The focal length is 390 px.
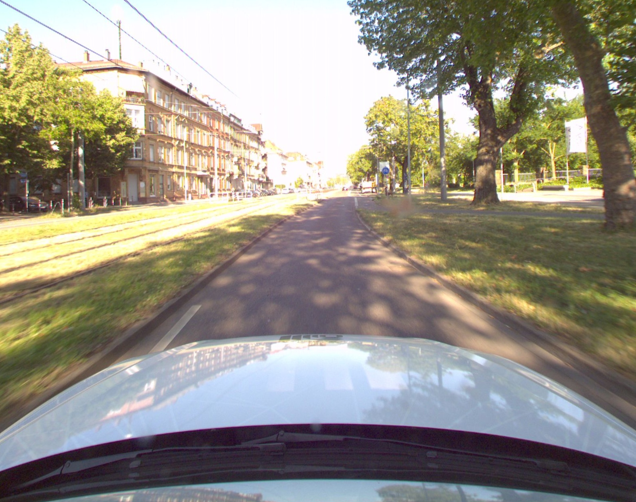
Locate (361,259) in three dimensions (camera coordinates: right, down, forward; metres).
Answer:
(0.93, 0.15, 8.61)

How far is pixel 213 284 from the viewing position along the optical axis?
636 cm

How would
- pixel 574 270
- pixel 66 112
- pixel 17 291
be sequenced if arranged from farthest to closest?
pixel 66 112, pixel 574 270, pixel 17 291

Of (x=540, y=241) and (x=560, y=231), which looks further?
(x=560, y=231)

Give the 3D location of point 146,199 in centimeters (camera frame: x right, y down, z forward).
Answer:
(-2083, -620, 4612)

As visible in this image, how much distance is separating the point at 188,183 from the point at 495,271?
56568mm

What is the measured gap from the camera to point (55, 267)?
696 cm

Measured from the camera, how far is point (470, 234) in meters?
10.8

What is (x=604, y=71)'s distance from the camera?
808 cm

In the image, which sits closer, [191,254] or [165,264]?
[165,264]

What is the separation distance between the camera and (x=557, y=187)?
34906 mm

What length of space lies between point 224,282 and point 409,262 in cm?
382

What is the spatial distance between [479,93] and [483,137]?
218cm

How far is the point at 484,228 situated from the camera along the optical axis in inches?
459

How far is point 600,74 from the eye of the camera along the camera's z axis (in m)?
8.10

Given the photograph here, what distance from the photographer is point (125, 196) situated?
44373 mm

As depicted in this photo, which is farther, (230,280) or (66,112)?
(66,112)

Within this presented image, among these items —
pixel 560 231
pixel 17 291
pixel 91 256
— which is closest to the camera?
pixel 17 291

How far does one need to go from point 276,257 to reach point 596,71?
802cm

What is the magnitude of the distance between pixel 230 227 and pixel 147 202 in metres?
38.2

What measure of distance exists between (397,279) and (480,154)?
49.3ft

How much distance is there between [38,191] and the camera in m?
45.4

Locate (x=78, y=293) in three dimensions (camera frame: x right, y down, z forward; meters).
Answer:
(-3.05, 0.52, 5.01)
